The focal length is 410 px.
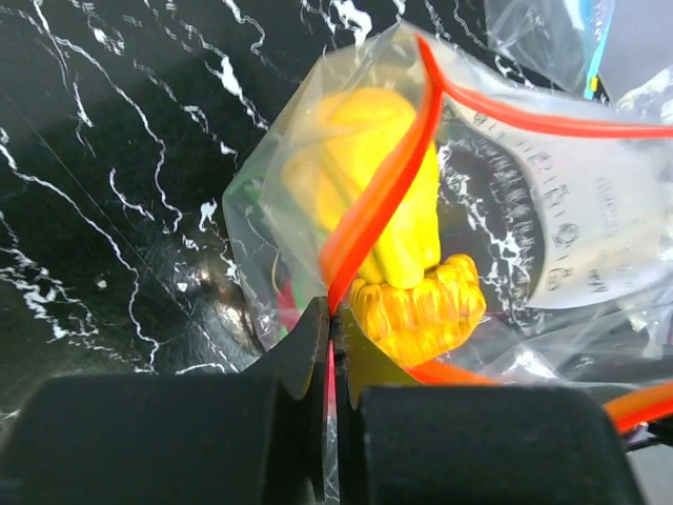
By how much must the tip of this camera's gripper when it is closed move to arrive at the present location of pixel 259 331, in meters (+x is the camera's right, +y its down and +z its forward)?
(-0.056, 0.036, 0.152)

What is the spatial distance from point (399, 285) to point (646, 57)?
1.645 ft

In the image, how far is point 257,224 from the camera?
30.3 cm

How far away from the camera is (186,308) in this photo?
28.1 centimetres

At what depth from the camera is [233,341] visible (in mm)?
294

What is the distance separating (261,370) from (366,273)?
0.314ft

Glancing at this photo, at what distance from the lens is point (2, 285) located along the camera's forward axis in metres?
0.240

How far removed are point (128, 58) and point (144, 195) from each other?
9.2 centimetres

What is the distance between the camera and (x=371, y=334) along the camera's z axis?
0.547 ft

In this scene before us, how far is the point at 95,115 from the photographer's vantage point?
0.862 ft

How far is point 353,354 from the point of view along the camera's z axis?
0.093m

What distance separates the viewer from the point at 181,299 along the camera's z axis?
0.280 m

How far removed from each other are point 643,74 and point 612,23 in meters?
0.068

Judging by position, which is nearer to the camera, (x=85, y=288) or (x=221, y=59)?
(x=85, y=288)

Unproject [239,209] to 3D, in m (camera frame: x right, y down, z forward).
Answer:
(-0.072, -0.034, 0.299)

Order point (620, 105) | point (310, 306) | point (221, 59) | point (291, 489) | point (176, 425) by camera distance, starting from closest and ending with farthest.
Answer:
1. point (176, 425)
2. point (291, 489)
3. point (310, 306)
4. point (221, 59)
5. point (620, 105)

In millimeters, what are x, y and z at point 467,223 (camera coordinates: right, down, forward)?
(122, -31, 385)

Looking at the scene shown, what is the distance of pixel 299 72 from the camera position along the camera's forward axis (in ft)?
1.056

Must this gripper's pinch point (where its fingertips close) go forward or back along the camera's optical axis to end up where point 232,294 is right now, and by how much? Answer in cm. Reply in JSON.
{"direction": "forward", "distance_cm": 14.5}

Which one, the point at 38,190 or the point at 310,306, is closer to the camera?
the point at 310,306

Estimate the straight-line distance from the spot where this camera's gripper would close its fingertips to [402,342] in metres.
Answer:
0.039

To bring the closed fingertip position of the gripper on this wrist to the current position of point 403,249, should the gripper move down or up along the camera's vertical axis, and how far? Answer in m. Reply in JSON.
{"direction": "up", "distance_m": 0.022}

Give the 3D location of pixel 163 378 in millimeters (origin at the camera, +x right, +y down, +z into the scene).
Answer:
(-15, 10, 35)

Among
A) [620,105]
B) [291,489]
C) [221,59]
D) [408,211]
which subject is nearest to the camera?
[291,489]

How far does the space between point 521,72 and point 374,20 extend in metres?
0.174

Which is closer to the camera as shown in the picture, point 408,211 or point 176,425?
point 176,425

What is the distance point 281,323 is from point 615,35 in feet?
1.660
